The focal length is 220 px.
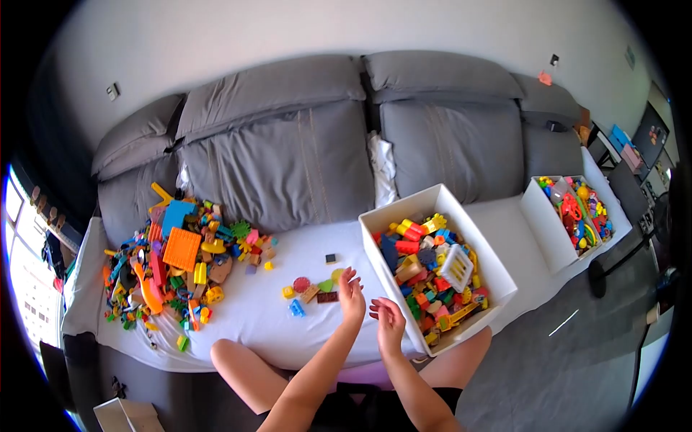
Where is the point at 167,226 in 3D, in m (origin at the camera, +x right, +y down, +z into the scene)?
(-0.660, 0.032, 0.623)

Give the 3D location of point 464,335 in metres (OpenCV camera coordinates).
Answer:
(0.268, 0.267, 0.399)

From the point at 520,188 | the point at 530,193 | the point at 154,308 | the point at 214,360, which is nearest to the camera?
the point at 214,360

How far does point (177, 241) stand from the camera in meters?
0.61

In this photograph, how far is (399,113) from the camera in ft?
2.33

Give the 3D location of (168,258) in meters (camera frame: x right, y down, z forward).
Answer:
(-0.612, 0.141, 0.572)

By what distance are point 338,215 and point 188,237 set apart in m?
0.54

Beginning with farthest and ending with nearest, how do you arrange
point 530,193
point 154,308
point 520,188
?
point 520,188 > point 530,193 > point 154,308

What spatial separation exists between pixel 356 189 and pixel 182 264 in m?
0.65

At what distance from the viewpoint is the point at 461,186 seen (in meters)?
0.74

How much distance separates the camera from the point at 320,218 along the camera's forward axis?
0.75 metres

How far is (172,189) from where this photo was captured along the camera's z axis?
0.71 meters

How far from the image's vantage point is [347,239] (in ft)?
2.48

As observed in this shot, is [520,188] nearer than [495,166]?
No

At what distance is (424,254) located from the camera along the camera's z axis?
1.869 ft

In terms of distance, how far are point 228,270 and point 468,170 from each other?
93.6 centimetres

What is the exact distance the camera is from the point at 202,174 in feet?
2.27

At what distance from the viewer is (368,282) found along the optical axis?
66.4 cm

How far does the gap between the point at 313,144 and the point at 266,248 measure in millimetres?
383

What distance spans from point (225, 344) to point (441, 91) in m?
1.08

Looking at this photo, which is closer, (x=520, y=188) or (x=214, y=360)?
(x=214, y=360)

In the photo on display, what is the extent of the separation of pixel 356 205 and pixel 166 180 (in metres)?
0.80
